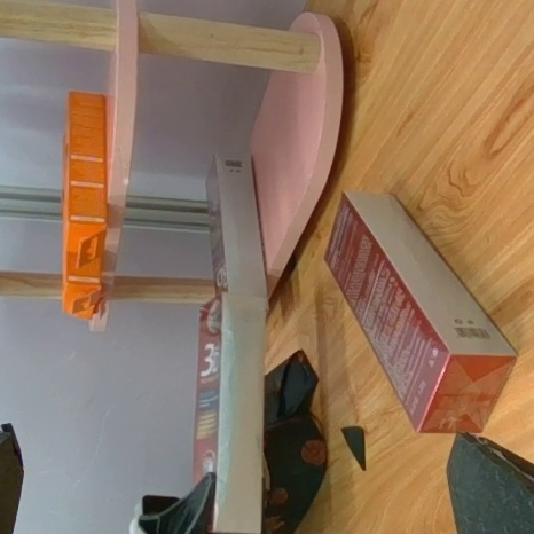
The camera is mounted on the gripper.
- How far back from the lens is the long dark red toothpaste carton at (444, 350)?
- 38.2 cm.
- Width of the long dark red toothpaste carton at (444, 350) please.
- 6.7 cm.
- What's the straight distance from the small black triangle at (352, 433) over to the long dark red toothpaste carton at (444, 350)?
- 22.1 cm.
